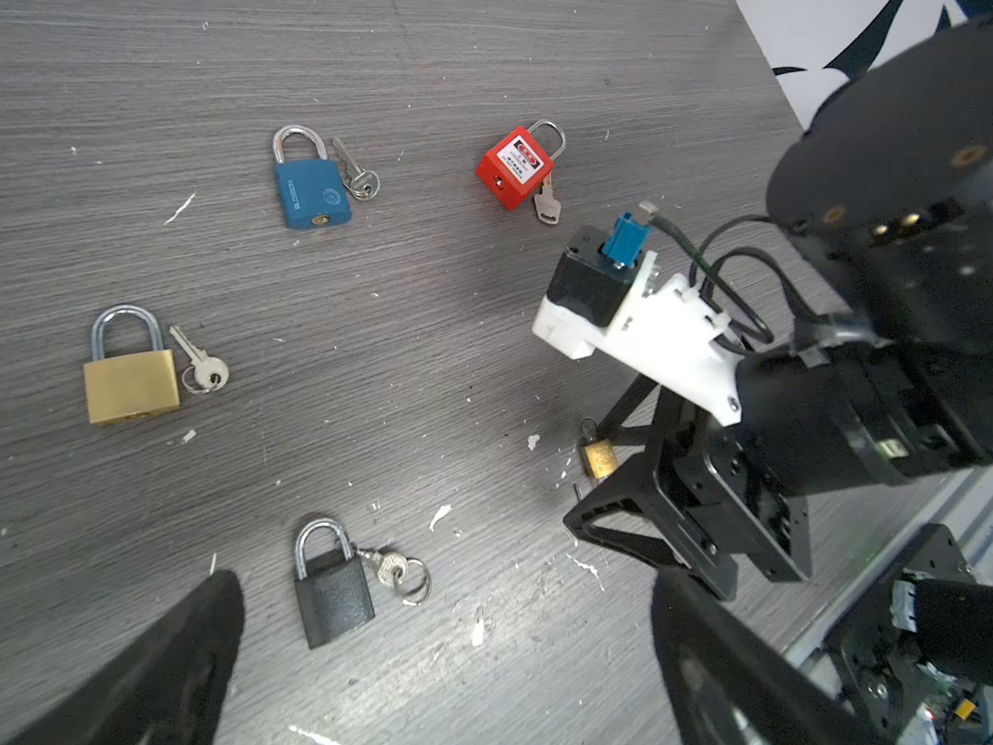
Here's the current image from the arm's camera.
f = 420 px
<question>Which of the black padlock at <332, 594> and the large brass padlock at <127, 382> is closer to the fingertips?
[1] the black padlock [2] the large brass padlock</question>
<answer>1</answer>
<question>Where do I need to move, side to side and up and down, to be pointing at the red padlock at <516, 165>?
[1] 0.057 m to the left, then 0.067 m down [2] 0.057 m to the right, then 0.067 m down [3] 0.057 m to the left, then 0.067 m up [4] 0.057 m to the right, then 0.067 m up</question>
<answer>4</answer>
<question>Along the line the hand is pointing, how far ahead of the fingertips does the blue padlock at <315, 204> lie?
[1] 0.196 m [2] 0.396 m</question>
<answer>1</answer>
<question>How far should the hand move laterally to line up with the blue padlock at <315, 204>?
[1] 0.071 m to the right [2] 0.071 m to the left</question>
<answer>2</answer>
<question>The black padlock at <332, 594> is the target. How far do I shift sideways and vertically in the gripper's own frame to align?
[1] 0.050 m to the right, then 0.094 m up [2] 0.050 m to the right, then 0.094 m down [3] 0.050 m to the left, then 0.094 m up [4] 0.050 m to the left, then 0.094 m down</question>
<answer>4</answer>
